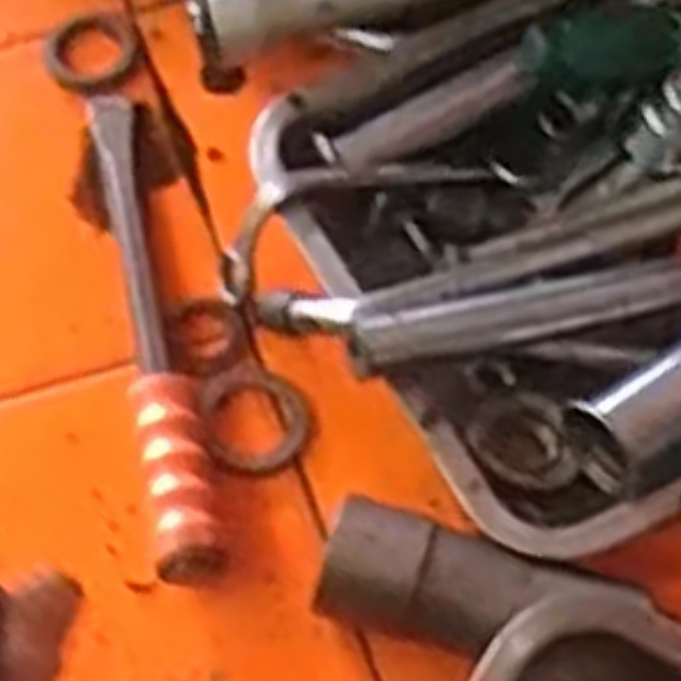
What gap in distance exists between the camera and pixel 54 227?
763 mm

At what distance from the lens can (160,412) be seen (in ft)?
2.25

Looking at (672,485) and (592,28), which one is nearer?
(672,485)

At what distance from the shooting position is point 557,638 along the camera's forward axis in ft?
1.95

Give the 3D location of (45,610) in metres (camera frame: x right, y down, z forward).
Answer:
(-0.079, 0.072, 0.407)

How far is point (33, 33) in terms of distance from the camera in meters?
0.82

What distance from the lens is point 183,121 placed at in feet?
2.64

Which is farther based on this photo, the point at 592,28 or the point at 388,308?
the point at 592,28

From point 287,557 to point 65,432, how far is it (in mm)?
119

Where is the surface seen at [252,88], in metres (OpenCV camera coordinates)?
(-0.046, -0.128, 0.808)

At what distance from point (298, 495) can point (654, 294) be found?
178mm

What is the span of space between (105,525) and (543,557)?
7.66 inches

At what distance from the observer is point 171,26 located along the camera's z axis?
2.747 feet

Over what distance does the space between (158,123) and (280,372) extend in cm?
15.9

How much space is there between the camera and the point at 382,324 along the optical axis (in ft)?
2.17

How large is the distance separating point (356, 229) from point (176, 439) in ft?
0.50

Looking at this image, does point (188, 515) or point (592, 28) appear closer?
point (188, 515)

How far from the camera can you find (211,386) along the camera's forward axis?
2.363ft

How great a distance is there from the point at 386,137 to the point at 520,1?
4.06 inches

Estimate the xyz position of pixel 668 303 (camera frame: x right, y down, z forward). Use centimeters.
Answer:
(14.2, -1.5, 70.3)

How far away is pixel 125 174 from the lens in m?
0.78
